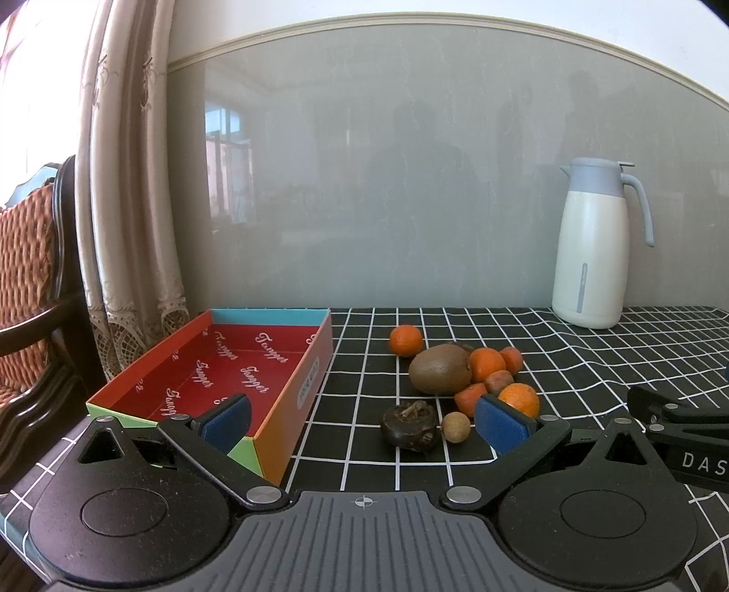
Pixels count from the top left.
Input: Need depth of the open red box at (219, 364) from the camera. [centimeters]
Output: 38.9 cm
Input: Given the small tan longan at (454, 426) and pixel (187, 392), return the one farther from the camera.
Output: pixel (187, 392)
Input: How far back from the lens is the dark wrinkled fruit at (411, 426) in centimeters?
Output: 24.8 cm
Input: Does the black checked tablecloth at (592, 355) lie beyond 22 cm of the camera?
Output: yes
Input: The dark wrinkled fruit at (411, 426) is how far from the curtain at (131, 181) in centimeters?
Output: 63.5 cm
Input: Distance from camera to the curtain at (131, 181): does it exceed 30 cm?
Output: yes
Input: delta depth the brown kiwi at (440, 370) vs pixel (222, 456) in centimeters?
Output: 22.9 cm
